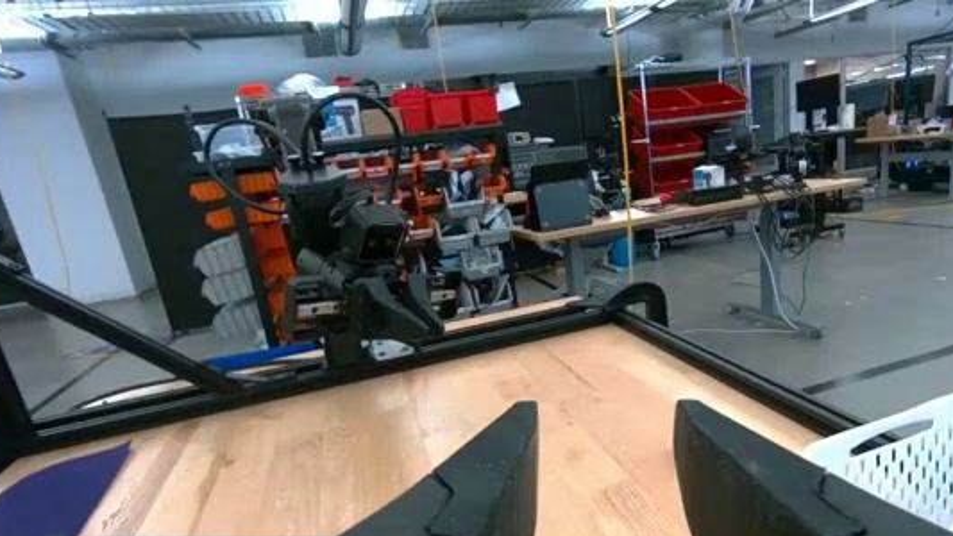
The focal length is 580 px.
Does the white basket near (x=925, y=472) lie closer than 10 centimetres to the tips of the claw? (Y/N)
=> N
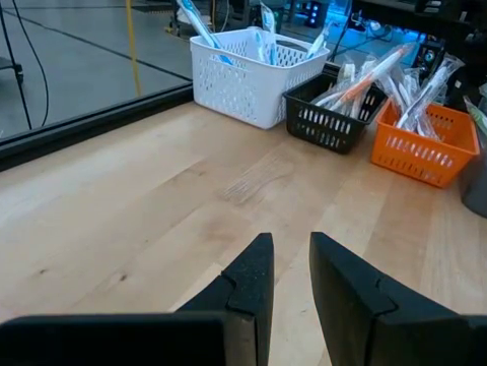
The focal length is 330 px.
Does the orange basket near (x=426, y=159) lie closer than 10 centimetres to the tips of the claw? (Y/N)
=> N
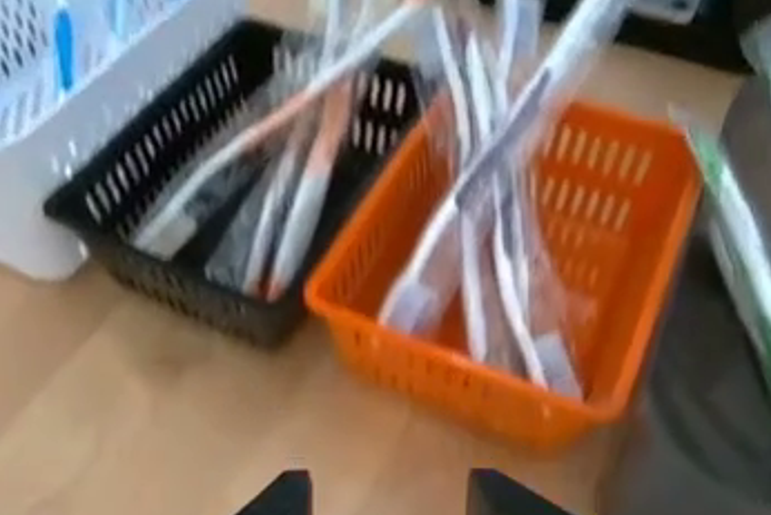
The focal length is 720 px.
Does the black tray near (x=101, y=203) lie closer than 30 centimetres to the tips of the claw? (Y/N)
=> Y
